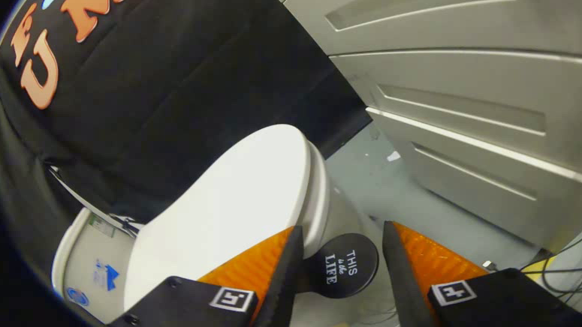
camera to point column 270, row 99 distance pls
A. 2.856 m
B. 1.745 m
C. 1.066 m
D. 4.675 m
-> C
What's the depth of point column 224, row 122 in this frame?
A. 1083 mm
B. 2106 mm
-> A
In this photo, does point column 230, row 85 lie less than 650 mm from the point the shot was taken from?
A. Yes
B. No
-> B
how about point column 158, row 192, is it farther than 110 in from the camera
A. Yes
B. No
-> B
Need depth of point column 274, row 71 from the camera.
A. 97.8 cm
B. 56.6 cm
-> A
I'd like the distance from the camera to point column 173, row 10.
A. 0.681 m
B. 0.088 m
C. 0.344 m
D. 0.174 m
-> A
